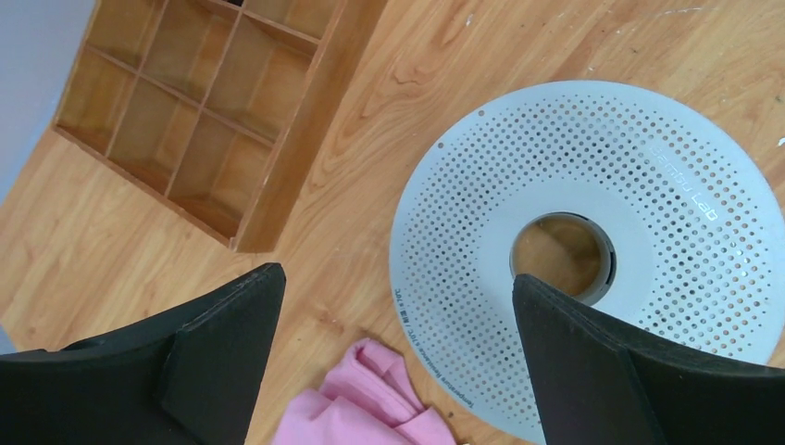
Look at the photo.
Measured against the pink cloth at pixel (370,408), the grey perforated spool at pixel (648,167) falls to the right in the image.
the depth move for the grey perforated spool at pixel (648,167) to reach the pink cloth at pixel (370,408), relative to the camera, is farther
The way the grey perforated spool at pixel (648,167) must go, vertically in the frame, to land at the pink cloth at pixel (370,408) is down.
